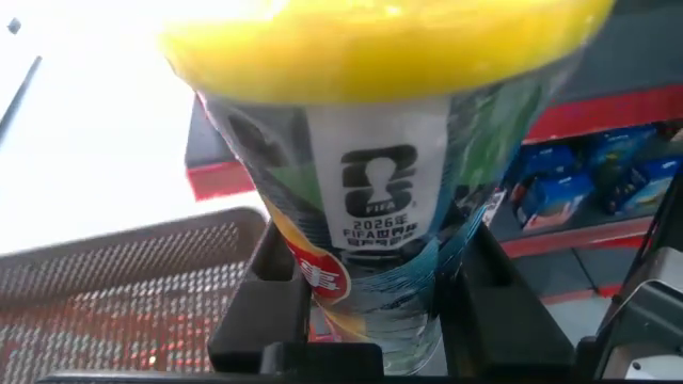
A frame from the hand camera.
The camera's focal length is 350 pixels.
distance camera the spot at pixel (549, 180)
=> I'd estimate 56.9 centimetres.
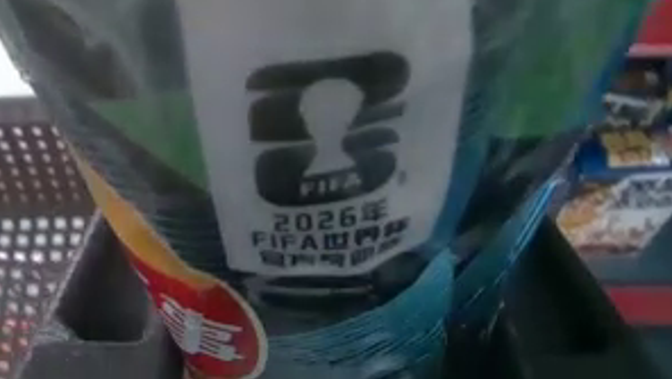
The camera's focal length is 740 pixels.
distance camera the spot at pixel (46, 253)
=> I'd estimate 40.9 centimetres.
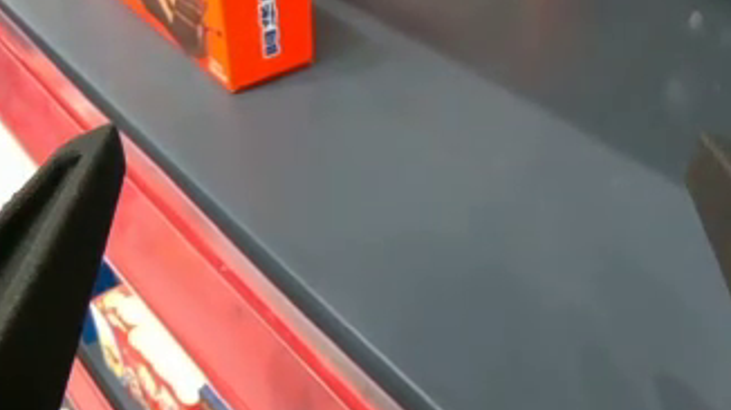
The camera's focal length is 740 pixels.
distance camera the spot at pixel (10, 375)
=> I'd estimate 8.2 centimetres.
